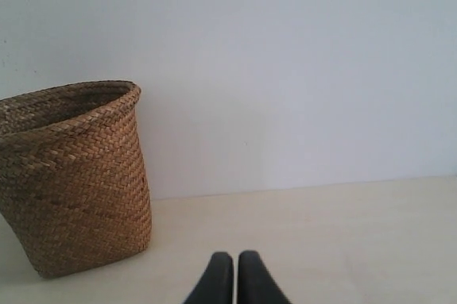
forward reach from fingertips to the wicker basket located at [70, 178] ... 14.6 in
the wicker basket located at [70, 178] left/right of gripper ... Left
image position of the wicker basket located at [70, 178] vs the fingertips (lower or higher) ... Higher
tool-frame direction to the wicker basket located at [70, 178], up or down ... Down
